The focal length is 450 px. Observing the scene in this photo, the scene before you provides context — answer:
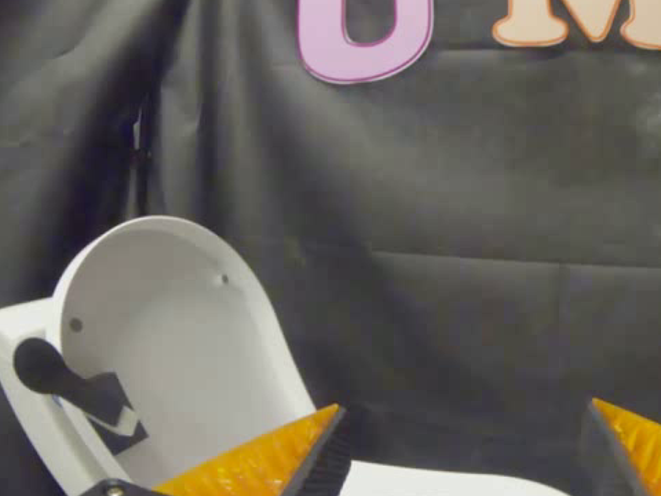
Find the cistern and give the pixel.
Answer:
(19, 376)

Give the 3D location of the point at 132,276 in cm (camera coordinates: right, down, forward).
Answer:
(-20.0, 3.1, 41.9)

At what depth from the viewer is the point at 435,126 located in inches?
26.72

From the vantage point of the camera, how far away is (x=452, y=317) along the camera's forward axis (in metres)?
0.70

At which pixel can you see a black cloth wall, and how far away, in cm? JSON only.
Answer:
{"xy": [543, 196], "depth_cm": 60.6}

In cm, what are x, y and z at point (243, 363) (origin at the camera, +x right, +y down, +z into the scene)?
(-11.8, 16.3, 55.4)

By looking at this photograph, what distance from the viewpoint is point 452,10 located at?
2.073 ft

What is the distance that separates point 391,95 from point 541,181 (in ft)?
0.98

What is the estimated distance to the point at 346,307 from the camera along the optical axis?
0.80m

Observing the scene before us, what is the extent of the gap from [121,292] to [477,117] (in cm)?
56.2

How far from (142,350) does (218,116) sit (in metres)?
0.60

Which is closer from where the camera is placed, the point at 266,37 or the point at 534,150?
the point at 534,150

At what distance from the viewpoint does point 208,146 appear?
33.76 inches

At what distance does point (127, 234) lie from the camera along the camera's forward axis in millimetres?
415

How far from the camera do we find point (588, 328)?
0.59 m

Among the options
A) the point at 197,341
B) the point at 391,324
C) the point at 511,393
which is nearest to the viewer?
the point at 197,341

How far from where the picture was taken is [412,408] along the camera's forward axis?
2.509ft

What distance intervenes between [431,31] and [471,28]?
0.07m

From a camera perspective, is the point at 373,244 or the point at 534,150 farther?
the point at 373,244
